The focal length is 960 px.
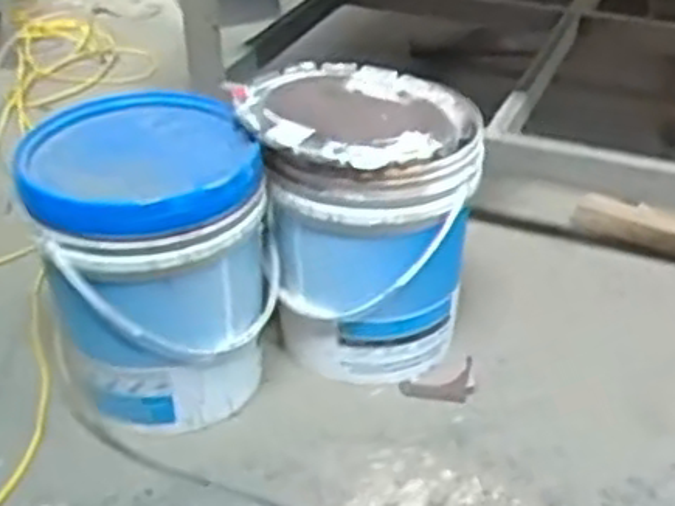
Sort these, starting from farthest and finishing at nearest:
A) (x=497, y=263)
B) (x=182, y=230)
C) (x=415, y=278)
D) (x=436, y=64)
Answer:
(x=436, y=64) → (x=497, y=263) → (x=415, y=278) → (x=182, y=230)

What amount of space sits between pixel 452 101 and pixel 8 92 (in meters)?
1.497

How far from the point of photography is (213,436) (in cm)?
136.3

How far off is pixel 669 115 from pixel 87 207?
1.462 meters

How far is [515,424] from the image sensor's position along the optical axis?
1.347 m

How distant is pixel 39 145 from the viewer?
1296 millimetres

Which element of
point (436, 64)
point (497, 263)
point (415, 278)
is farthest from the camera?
point (436, 64)

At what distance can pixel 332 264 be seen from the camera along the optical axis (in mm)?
1313

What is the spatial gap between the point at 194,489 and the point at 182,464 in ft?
0.166

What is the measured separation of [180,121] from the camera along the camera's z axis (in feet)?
4.439

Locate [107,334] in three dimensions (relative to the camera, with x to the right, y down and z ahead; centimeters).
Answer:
(-30.3, 10.7, 127.6)

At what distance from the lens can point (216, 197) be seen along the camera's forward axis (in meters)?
1.173

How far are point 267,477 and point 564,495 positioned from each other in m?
0.394

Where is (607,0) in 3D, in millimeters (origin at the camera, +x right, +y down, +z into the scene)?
(734, -686, 2569)

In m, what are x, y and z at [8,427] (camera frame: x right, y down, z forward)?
(-0.477, 0.253, 1.410)

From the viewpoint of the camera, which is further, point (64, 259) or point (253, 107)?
point (253, 107)

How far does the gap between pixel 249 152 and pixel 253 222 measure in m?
0.094

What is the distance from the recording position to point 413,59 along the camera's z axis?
2.536 metres

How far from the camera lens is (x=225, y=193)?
117.9cm

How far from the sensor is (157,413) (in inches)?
52.67

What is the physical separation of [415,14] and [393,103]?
4.061 ft

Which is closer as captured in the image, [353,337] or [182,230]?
[182,230]
